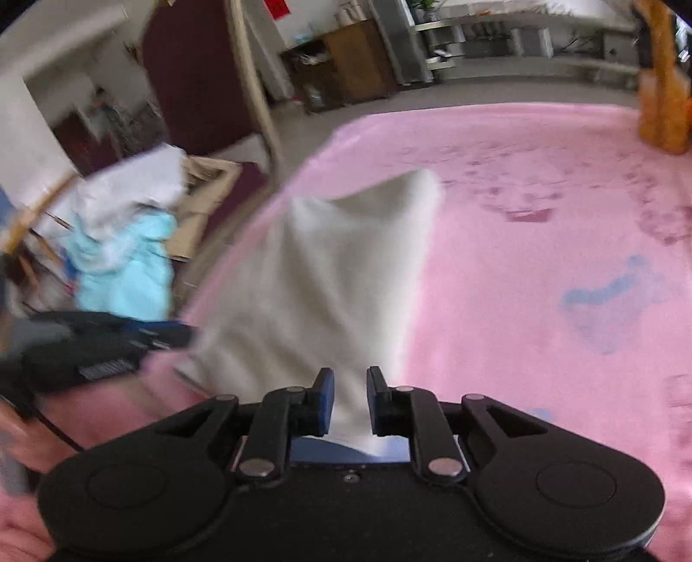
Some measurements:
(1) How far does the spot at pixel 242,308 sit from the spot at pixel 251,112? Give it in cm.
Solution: 42.8
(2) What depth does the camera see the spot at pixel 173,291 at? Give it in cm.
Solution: 38.2
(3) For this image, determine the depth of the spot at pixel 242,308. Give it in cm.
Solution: 28.5
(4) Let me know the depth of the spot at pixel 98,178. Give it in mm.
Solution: 383
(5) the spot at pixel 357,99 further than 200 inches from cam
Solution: No.
